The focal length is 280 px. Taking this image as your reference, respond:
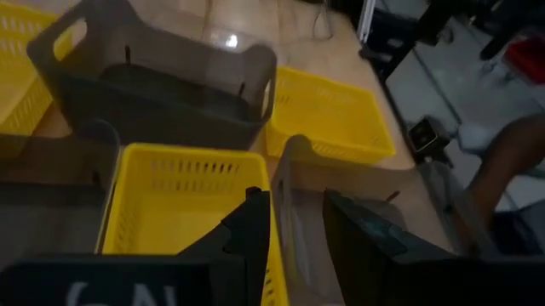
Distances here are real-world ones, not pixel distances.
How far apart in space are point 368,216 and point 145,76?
35.2cm

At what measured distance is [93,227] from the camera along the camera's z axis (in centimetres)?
21.6

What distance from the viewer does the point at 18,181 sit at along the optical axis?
0.222 meters

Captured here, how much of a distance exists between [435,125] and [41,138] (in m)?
0.472

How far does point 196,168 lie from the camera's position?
0.246m

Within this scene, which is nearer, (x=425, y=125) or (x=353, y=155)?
(x=353, y=155)

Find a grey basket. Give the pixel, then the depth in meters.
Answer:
[162, 81], 0.354 meters

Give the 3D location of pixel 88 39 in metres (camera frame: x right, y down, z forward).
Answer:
(-0.193, -0.121, 0.283)

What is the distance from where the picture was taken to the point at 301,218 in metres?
0.292

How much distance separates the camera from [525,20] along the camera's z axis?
618mm

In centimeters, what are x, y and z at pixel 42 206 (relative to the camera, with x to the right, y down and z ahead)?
(-18.5, 4.0, 21.6)

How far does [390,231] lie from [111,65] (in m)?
0.372

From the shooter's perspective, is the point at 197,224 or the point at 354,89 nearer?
the point at 197,224

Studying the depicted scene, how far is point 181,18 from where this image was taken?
0.431 meters

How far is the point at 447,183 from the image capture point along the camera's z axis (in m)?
0.381

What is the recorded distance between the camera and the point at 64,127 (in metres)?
0.264

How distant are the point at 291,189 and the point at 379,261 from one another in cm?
24.8

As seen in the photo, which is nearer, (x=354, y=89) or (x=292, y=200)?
(x=292, y=200)
